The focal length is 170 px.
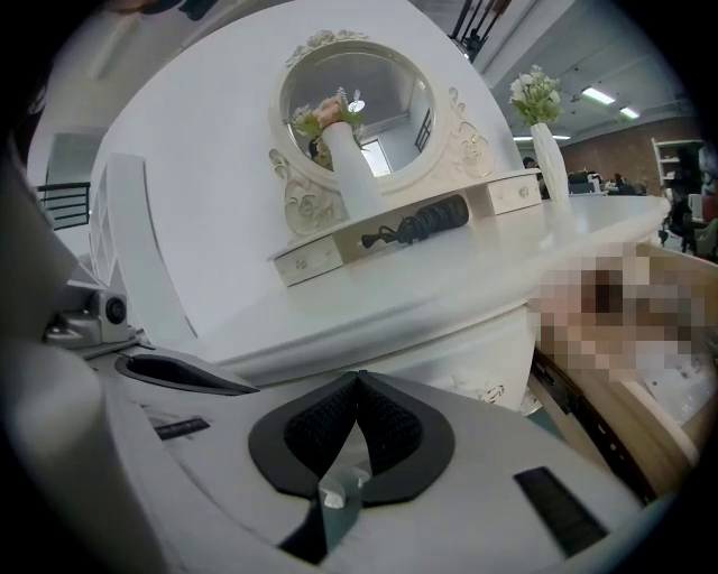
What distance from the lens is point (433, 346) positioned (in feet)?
0.349

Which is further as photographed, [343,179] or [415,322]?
[343,179]

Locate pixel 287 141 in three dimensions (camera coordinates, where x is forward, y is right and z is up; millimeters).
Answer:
(389, -217, 432)

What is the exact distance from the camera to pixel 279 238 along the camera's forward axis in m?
0.489

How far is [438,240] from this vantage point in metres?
0.274

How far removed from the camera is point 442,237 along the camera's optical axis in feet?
0.953

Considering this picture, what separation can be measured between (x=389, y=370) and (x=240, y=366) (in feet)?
0.380

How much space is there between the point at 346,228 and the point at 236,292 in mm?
511

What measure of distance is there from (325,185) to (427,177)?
0.283 metres

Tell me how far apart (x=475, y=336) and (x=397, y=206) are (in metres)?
0.308

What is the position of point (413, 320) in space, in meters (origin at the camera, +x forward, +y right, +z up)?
(0.097, 0.032, -0.020)

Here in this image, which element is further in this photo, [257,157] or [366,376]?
[257,157]

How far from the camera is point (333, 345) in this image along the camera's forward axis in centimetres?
10.3

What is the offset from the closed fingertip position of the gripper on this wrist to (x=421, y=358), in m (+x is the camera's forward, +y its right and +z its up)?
(0.001, 0.049, 0.003)

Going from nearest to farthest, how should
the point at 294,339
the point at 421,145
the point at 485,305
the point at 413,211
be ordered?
the point at 485,305, the point at 294,339, the point at 413,211, the point at 421,145

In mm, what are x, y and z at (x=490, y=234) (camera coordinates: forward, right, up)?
(190, 176, 70)

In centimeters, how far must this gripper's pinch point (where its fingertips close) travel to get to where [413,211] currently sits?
34.0

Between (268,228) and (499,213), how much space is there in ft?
2.094

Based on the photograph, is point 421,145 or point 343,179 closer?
point 343,179

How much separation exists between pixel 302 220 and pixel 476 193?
46.1 cm

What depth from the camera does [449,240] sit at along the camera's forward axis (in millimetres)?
244

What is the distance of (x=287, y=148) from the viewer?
394 millimetres

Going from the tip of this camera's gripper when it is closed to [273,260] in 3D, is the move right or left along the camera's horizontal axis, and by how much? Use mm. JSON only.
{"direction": "left", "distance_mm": 212}

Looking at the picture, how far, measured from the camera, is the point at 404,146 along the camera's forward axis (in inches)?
16.28

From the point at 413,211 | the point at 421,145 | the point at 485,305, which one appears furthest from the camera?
the point at 421,145

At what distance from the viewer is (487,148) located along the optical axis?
1.108 ft
